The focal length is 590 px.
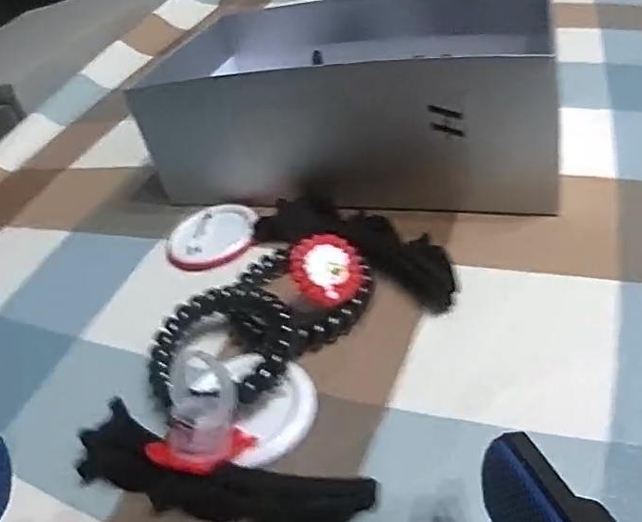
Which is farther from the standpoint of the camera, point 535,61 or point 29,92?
point 29,92

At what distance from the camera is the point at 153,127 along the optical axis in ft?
0.821

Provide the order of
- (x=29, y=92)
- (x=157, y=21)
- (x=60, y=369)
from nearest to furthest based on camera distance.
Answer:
(x=60, y=369)
(x=29, y=92)
(x=157, y=21)

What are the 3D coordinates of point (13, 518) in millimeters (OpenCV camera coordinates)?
(-94, 82, 153)

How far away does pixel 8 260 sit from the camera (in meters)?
0.280

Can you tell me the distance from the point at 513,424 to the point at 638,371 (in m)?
0.042

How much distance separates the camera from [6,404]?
19.5 cm

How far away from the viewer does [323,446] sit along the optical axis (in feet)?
0.519

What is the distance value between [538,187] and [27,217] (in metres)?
0.275

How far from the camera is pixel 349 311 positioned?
18.8cm

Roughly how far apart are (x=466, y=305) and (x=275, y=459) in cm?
7.9

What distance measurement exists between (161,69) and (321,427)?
0.186 meters

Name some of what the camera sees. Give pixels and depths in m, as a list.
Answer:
- open grey box (359, 123): 0.215 m

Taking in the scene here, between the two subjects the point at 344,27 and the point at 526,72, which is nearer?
the point at 526,72

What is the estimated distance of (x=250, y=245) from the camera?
237 millimetres

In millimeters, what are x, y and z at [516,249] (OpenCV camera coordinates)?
(71, -4, 203)

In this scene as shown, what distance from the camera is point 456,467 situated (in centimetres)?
14.4

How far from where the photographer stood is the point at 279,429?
0.531 ft
